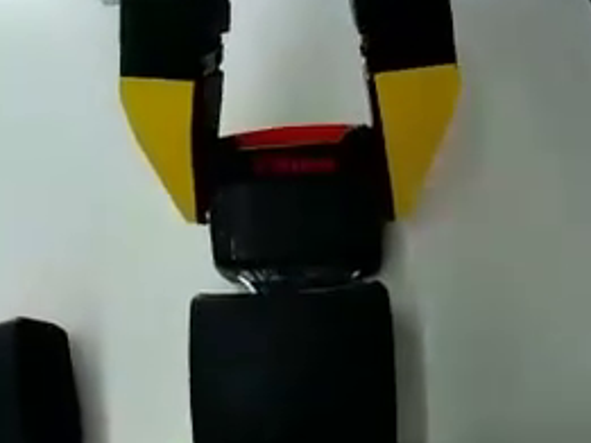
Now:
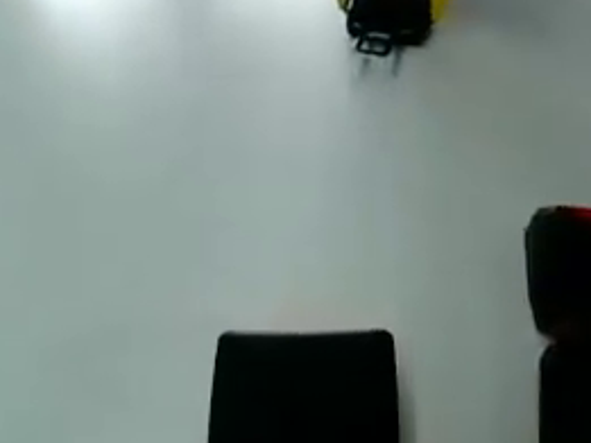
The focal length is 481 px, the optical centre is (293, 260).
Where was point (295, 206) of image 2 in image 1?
[31, 170]
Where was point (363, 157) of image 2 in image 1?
[95, 96]
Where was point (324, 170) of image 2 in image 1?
[60, 122]
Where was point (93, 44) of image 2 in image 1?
out of view
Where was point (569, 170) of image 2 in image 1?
[328, 52]
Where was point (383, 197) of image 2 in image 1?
[105, 139]
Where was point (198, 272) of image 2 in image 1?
out of view
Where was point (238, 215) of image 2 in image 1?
out of view
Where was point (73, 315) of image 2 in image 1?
out of view
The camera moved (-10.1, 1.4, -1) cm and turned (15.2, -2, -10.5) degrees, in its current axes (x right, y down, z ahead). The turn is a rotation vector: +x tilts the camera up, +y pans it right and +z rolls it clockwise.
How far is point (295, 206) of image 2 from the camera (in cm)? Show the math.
Same point in image 1: (31, 170)
Lens distortion: too large to triangulate
Depth: about 19.8 cm
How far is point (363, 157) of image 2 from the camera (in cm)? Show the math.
Same point in image 1: (95, 96)
Lens distortion: too large to triangulate
Depth: about 21.3 cm
